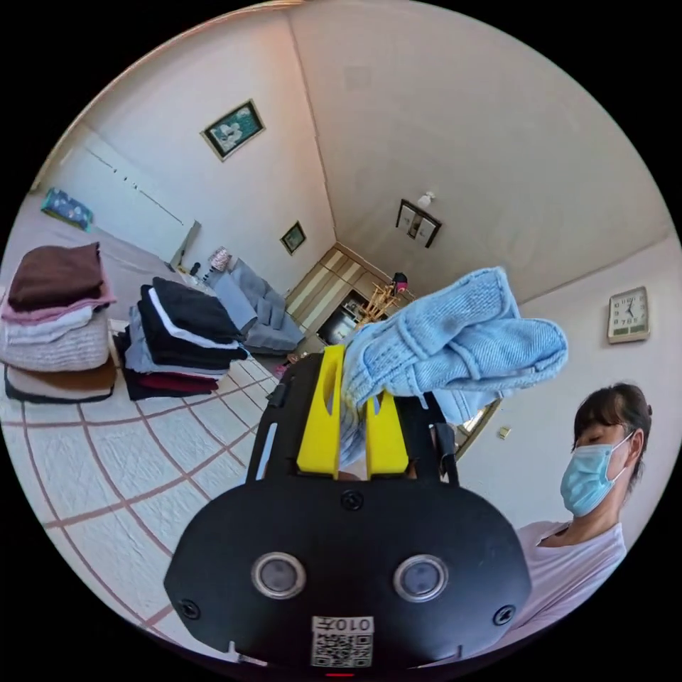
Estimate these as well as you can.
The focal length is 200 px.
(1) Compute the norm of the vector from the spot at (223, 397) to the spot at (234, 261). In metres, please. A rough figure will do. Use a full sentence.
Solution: Between the spot at (223, 397) and the spot at (234, 261), the distance is 2.8 meters.
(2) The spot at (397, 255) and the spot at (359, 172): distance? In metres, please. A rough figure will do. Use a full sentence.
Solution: The spot at (397, 255) and the spot at (359, 172) are 2.0 meters apart.
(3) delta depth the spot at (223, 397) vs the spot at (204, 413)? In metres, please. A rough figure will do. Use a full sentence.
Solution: The range offset of the spot at (223, 397) beyond the spot at (204, 413) is 0.2 meters.
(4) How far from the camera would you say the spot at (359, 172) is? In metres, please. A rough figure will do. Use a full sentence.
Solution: The camera sees the spot at (359, 172) at a depth of 2.4 meters.
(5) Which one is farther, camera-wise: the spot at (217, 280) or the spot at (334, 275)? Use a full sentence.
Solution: Depth comparison of the spot at (217, 280) and the spot at (334, 275): the farther is the spot at (334, 275).
